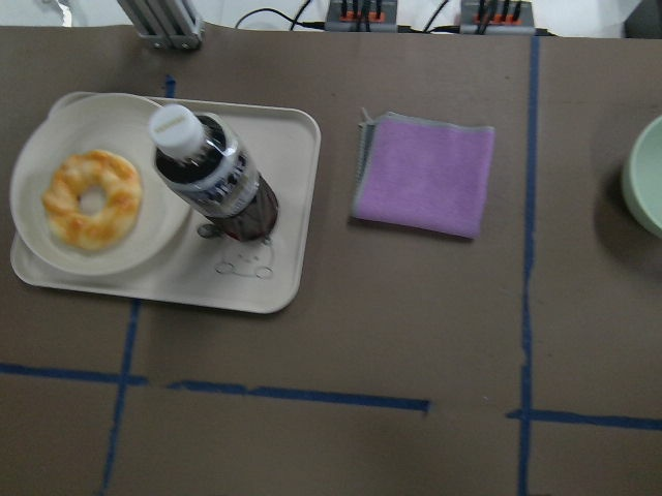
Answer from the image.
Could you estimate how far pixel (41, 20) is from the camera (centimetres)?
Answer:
Its depth is about 69.1 centimetres.
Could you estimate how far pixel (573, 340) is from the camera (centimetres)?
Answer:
Its depth is about 46.0 centimetres.
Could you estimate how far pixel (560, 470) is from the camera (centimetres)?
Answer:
Its depth is about 43.8 centimetres.
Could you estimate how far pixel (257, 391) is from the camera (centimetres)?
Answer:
Its depth is about 47.1 centimetres.
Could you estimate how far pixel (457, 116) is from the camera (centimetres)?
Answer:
Its depth is about 51.3 centimetres.
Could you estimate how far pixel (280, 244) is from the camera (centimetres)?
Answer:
Its depth is about 49.6 centimetres.
